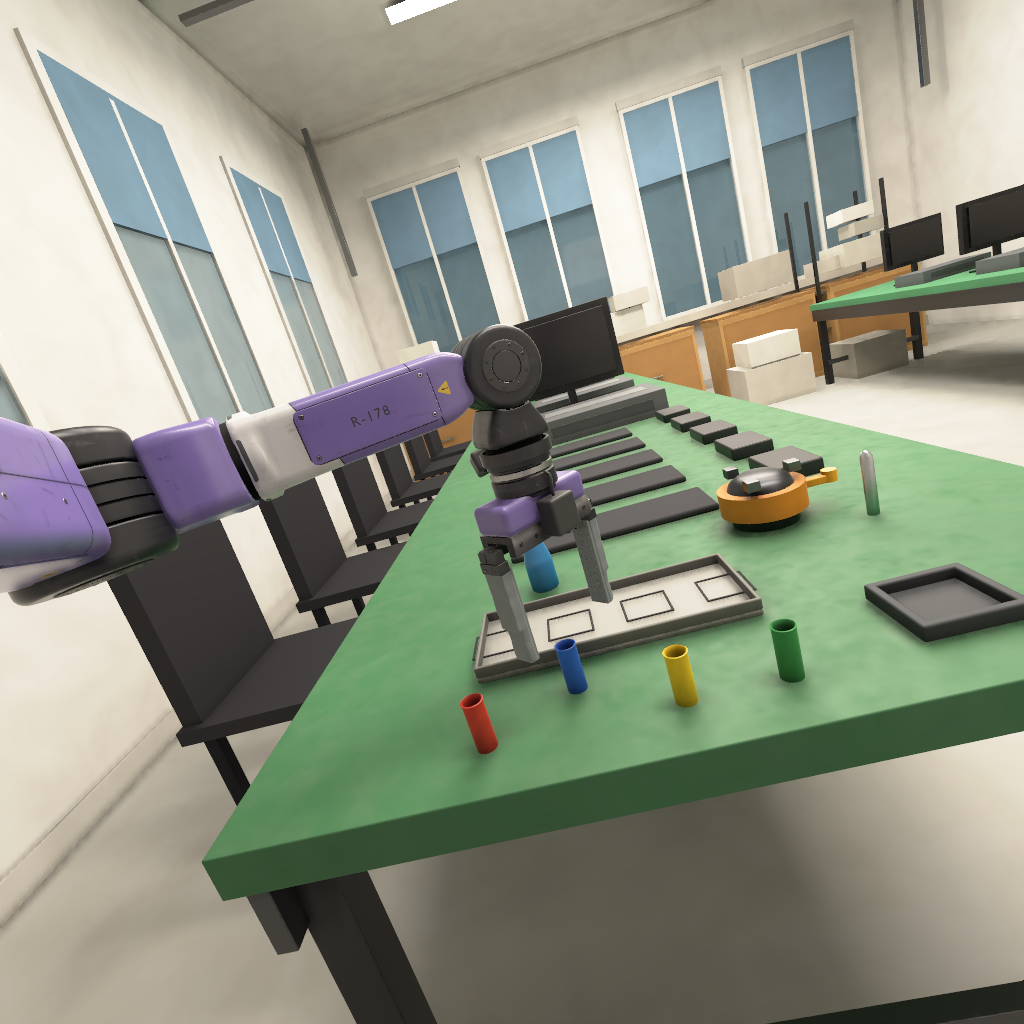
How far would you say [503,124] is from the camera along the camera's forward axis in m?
6.454

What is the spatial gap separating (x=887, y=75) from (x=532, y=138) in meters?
3.923

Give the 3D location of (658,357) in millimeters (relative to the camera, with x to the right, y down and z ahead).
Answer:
(1494, -1576, 5793)

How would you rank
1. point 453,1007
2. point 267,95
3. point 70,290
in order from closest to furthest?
point 453,1007, point 70,290, point 267,95

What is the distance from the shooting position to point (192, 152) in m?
3.966

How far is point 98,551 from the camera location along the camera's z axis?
32.5 centimetres

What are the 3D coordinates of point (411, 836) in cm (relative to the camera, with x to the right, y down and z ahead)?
(-9.1, 29.2, 51.2)

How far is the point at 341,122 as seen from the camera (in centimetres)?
626.3

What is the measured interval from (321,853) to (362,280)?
735.5cm

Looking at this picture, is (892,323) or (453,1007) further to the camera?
(892,323)

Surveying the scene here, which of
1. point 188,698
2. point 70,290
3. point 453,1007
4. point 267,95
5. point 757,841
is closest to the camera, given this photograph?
point 453,1007

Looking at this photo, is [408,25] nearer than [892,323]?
Yes

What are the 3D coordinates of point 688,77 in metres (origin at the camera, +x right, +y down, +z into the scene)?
(1.918, -4.722, 6.173)

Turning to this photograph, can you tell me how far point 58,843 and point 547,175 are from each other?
7.027 metres

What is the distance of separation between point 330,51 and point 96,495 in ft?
20.514

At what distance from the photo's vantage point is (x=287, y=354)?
4601mm

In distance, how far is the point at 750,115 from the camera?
631.3 centimetres

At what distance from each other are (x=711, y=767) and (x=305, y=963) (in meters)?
1.237

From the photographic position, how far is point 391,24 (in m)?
4.790

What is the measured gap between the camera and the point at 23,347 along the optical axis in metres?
2.219

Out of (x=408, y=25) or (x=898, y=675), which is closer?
(x=898, y=675)

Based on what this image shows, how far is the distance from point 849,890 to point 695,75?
7590mm

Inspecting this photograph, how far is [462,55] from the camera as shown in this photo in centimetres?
567.1
